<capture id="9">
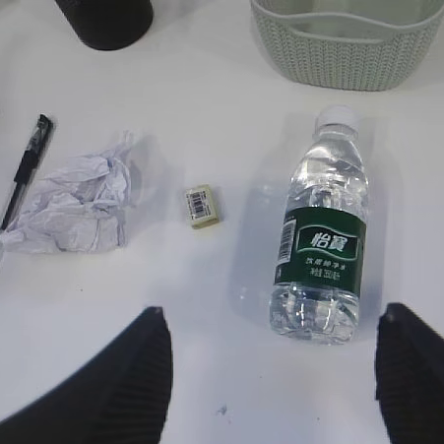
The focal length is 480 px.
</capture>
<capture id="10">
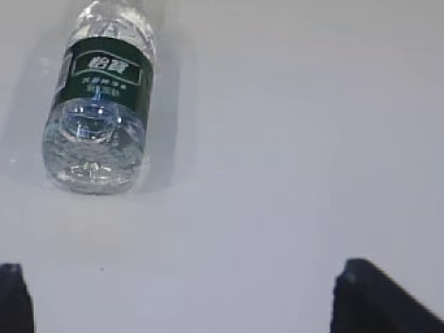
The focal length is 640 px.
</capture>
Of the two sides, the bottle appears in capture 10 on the left.
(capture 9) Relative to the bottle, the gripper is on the left.
